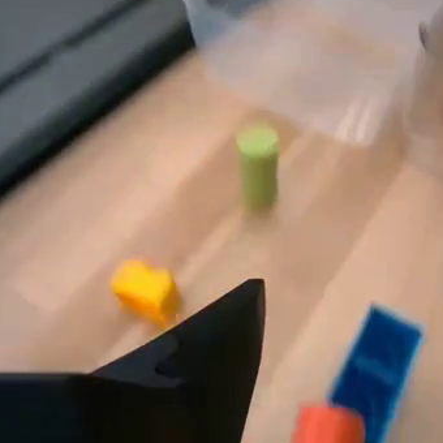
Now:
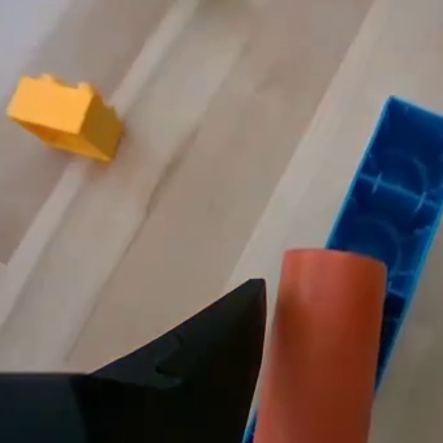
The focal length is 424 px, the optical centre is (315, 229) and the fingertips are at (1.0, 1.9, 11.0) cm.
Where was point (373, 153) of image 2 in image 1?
[360, 343]
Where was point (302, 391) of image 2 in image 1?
out of view
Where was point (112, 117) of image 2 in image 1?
[177, 294]
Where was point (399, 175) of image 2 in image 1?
[376, 358]
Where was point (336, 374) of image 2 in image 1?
out of view
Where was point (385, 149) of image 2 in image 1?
[368, 341]
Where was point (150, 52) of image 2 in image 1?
[207, 248]
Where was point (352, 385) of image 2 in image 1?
out of view
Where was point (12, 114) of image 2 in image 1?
[113, 287]
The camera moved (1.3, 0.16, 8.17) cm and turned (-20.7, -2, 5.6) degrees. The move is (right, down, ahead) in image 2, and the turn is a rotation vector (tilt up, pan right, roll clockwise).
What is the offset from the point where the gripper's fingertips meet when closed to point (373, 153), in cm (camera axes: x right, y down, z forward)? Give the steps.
Match in image 1: (360, 343)
Lens distortion: small
With the camera's turn undone = (360, 343) rotated by (20.7, 2, -5.6) degrees = (377, 182)
Disparity in y = 182 - 153 = 29 px
Pixels from centre = 182 - 229 = -47 px
Depth = (focal length * move down - pixels from centre * move ahead) / disparity = (424 * 0.16 - (-47) * 8.17) / 29 = (67.84 - (-383.99)) / 29 = 451.83 / 29 = 15.6 cm
Right of the camera = (x - centre x) * depth / focal length = (373 - 315) * 15.6 / 424 = 2.1 cm
Down from the camera = (y - centre y) * depth / focal length = (153 - 229) * 15.6 / 424 = -2.8 cm
From the fingertips = (right, down, depth) - fingertips = (2.1, -2.8, 15.6) - (1.0, 1.9, 11.0) = (1.1, -4.7, 4.6) cm
Would the fingertips close on that exact spot? no
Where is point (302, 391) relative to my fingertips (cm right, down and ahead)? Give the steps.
Match in image 1: out of view, so can't triangulate
Depth by eye ≈ 10.4 cm
Right of the camera = (x - centre x) * depth / focal length = (302 - 315) * 10.4 / 424 = -0.3 cm
Down from the camera = (y - centre y) * depth / focal length = (391 - 229) * 10.4 / 424 = 4.0 cm
From the fingertips = (right, down, depth) - fingertips = (-0.3, 4.0, 10.4) - (1.0, 1.9, 11.0) = (-1.3, 2.1, -0.6) cm
Would the fingertips close on that exact spot? maybe
